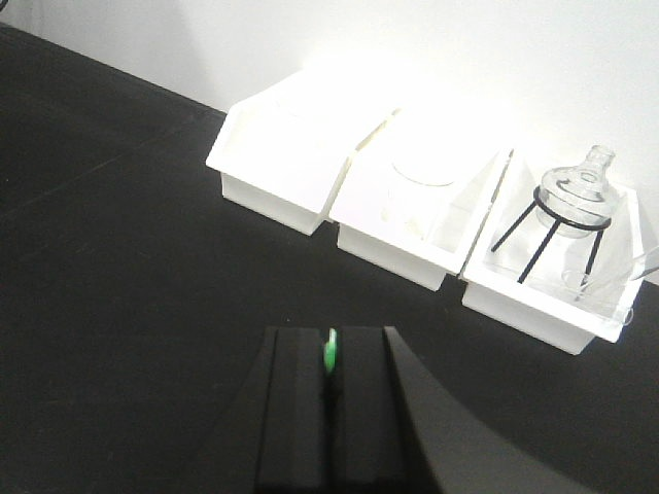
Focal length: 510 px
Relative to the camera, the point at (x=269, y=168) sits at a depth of 68.9 centimeters.
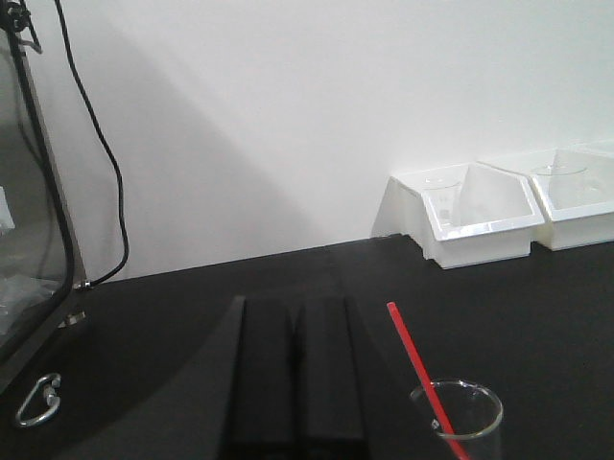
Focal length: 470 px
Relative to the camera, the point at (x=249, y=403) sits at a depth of 7.9 centimeters.
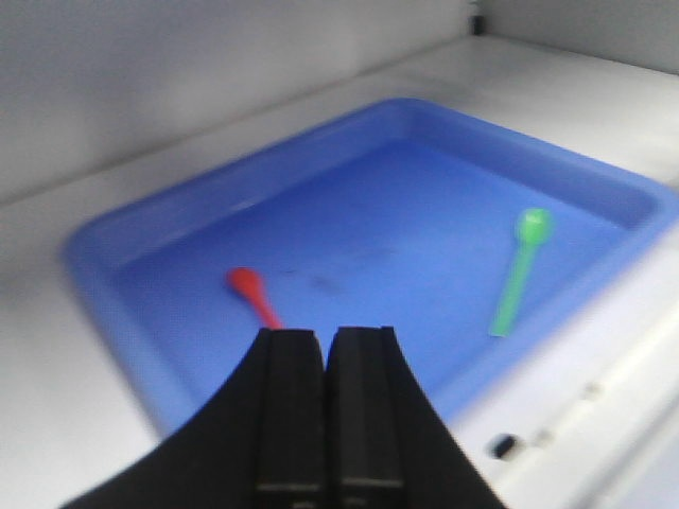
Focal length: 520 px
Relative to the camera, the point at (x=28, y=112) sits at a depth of 43.8 centimeters.
